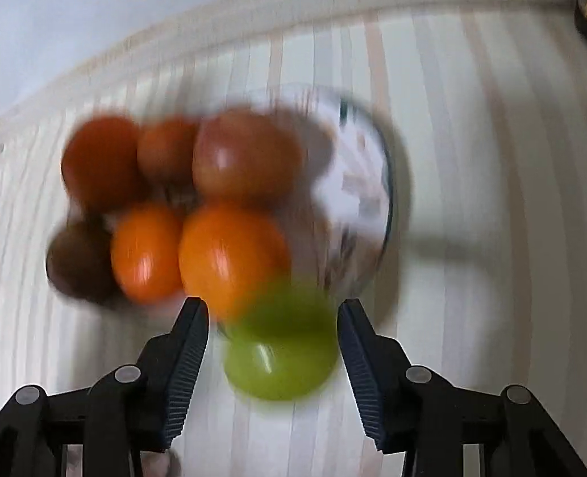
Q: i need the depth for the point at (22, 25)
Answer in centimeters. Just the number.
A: 23.8
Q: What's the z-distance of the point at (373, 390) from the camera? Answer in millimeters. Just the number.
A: 77
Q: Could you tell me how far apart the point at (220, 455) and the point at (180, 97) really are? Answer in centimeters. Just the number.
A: 30.4
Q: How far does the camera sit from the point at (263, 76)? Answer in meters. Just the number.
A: 0.271
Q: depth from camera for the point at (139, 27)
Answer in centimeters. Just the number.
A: 27.9
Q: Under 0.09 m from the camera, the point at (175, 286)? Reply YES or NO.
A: NO
